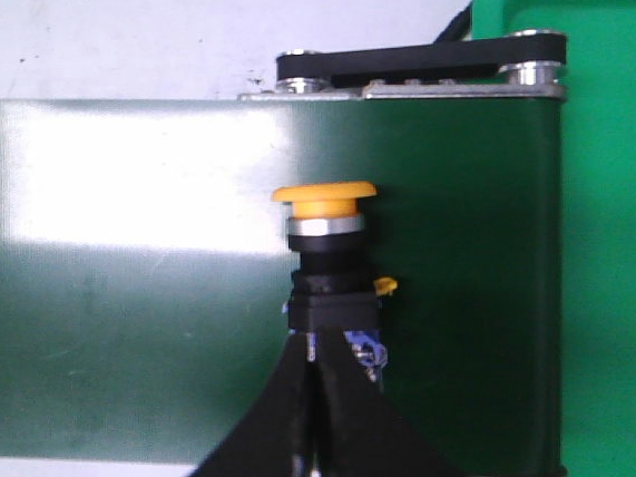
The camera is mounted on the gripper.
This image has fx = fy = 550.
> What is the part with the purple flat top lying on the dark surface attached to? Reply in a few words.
Its top is orange, not purple; it's attached to a silver and black body.
> Estimate depth: the button at x=324, y=239. Tell me briefly.
About 195 millimetres from the camera.
> what depth is the dark green conveyor belt at x=125, y=305 at
Tell me briefly.
Roughly 219 millimetres from the viewpoint.
> Of the black roller bracket at x=424, y=64 and the point at x=614, y=193, which lies nearer to the camera? Tell me briefly.
It looks like the black roller bracket is nearer.
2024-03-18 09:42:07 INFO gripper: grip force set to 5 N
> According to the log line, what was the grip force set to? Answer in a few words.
5 N
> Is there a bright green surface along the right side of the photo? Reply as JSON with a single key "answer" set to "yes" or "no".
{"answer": "yes"}
> Do you think point x=236, y=366 or point x=603, y=221 is closer to the camera? Tell me briefly.
Looks like point x=236, y=366.
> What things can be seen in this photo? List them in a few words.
Orange-topped part, dark green surface, black bar with silver ends, bright green surface, black gripper tip
